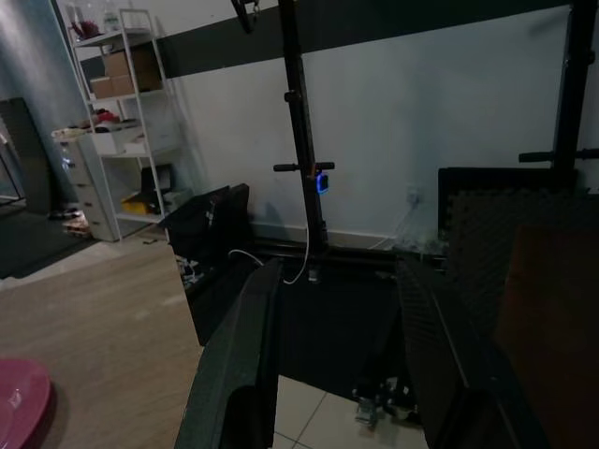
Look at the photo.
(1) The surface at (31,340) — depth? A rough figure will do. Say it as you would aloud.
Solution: Seventeen inches.
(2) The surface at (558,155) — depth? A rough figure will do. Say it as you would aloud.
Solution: Forty-three inches.
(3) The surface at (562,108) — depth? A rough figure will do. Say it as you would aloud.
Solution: Forty-one inches.
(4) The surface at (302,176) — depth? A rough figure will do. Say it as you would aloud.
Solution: Fifty-six inches.
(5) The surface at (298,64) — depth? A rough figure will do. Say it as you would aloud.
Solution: Fifty-two inches.
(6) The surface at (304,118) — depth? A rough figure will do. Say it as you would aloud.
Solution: Fifty-two inches.
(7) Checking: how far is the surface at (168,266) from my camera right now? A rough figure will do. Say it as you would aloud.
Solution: Twenty-two inches.
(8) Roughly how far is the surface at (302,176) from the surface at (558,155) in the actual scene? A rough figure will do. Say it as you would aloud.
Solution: Thirty-one inches.
